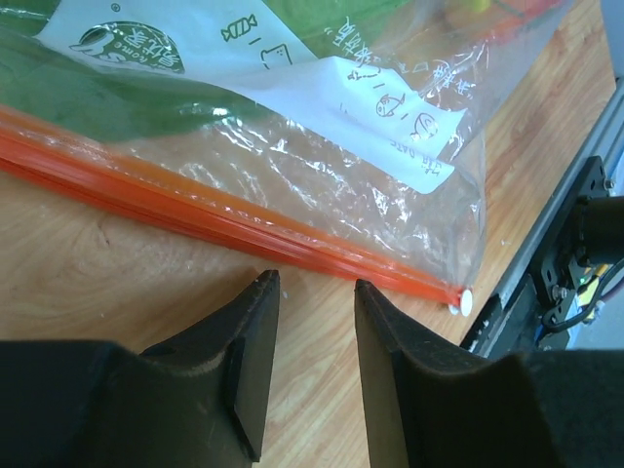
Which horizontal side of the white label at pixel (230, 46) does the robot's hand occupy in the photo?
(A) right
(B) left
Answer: (A) right
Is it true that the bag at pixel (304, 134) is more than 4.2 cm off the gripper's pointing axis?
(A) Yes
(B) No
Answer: (B) No
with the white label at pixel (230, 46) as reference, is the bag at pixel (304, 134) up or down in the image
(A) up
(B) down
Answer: (B) down
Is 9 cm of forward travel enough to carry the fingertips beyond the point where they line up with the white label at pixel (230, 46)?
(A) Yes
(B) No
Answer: (A) Yes
